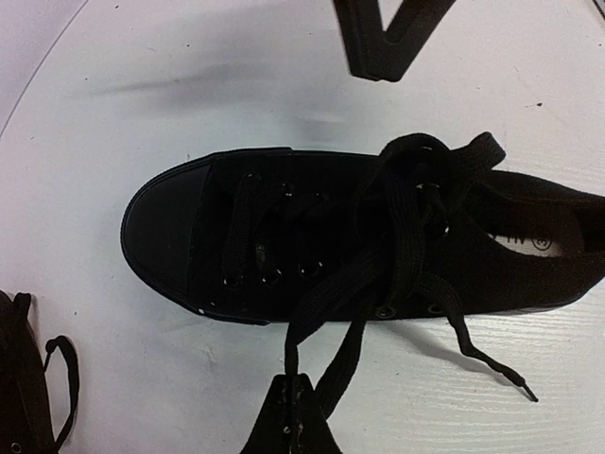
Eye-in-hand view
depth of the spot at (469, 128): 176 mm
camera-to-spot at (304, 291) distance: 123 mm
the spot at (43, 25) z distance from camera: 333 mm
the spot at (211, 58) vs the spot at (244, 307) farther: the spot at (211, 58)
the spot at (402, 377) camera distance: 142 mm
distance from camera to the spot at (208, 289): 131 mm
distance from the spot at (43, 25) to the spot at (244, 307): 547 mm
